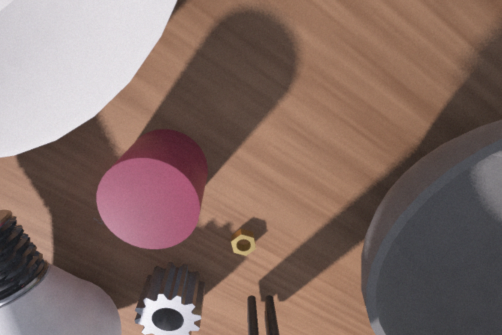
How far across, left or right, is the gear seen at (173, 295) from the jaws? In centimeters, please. 3.7 left
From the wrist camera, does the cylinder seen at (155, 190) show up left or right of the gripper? left
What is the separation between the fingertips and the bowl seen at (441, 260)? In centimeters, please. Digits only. 8.2
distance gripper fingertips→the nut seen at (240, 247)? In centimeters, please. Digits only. 3.4
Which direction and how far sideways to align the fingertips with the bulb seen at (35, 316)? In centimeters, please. 8.2 left
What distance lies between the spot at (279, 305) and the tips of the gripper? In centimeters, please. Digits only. 1.1
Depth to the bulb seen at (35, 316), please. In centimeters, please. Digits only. 11.4
